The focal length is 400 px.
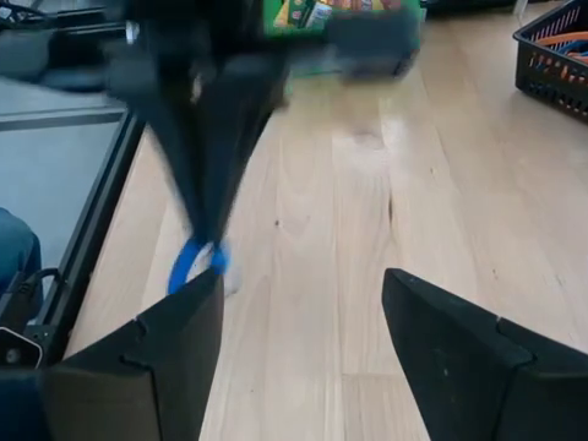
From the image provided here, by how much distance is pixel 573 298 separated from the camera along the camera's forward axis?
259mm

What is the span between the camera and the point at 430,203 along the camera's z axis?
31.2 centimetres

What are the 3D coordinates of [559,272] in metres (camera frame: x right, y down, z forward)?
(0.174, 0.034, 0.270)

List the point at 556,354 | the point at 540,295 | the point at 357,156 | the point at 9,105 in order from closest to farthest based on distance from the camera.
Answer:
the point at 556,354, the point at 540,295, the point at 357,156, the point at 9,105

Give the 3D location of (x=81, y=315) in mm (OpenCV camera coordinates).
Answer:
(-156, 69, 282)

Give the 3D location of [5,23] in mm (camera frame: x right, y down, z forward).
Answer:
(-384, -262, 504)

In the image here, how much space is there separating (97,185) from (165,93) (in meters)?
0.230

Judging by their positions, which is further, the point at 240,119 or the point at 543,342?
the point at 240,119

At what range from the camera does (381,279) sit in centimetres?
27.8

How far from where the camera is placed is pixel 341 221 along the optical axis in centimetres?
31.0

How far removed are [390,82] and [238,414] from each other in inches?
13.06

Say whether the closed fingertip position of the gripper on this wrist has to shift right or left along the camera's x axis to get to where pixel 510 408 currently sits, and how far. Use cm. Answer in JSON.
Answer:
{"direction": "right", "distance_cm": 2.8}

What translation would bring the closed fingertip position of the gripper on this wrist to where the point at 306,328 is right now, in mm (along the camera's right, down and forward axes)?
(4, 53, 152)

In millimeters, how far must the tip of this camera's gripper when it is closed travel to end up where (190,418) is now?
46

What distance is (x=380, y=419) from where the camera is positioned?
0.227 meters

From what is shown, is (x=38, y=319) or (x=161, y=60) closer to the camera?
(x=161, y=60)

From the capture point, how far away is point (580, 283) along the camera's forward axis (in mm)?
264

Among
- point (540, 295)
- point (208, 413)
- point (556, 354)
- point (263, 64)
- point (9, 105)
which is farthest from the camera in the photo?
point (9, 105)

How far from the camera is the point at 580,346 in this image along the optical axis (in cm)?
24.2

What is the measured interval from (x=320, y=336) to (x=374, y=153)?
0.552ft

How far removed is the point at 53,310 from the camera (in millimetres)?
283

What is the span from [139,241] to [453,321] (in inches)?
11.26

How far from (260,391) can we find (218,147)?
0.153 m

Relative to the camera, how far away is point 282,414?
0.233 meters

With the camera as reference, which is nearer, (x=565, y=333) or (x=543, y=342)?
(x=543, y=342)

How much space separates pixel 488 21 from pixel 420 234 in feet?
1.000

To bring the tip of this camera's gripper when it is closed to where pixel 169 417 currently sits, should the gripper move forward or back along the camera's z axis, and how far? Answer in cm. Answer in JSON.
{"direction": "back", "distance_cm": 4.5}
